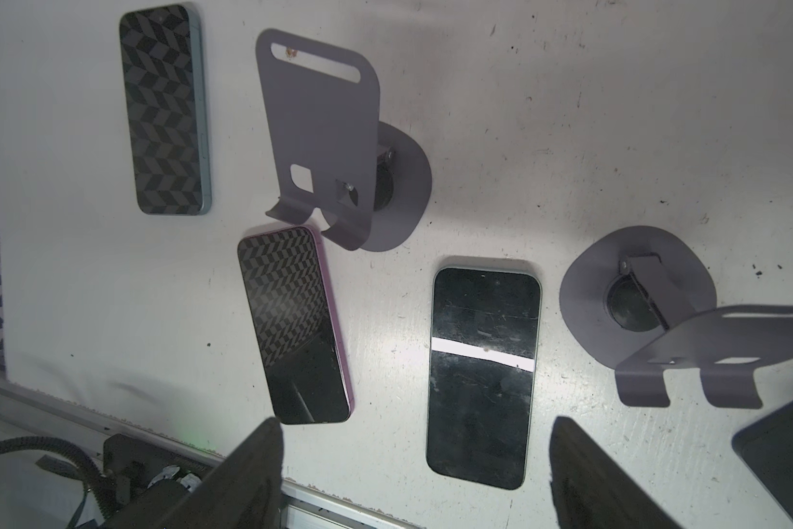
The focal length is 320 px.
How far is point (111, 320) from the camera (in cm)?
31.7
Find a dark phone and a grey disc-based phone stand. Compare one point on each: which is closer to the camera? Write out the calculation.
Dark phone: pixel (278, 256), depth ≈ 25.4 cm
Grey disc-based phone stand: pixel (365, 161), depth ≈ 15.6 cm
Depths: 15.6 < 25.4
Closer: grey disc-based phone stand
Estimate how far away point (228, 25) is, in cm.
25.2
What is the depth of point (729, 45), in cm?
18.2
